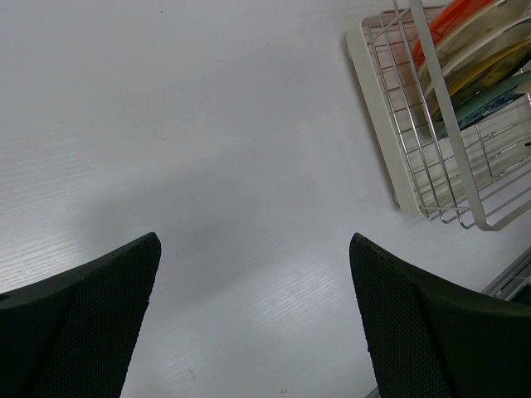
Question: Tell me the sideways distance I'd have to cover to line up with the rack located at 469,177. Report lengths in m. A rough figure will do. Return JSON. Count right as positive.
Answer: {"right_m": 0.24}

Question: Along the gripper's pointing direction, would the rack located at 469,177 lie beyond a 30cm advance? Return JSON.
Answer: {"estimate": false}

